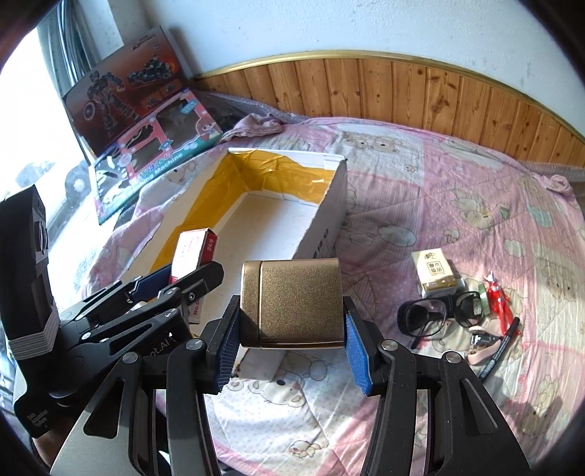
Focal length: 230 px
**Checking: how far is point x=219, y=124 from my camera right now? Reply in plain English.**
Looking through the camera, point x=219, y=124 is about 0.668m away.

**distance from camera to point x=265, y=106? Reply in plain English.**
Along the camera's viewing axis, point x=265, y=106 is 0.647m out.

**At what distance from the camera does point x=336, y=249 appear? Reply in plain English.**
By my estimate, point x=336, y=249 is 0.358m from the camera.

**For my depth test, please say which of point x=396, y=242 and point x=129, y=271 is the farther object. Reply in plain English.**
Between point x=396, y=242 and point x=129, y=271, the more distant from the lens is point x=396, y=242.

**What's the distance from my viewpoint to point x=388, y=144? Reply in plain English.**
The distance from the camera to point x=388, y=144 is 0.503m.

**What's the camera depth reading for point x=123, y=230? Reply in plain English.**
Point x=123, y=230 appears at a camera distance of 0.449m.

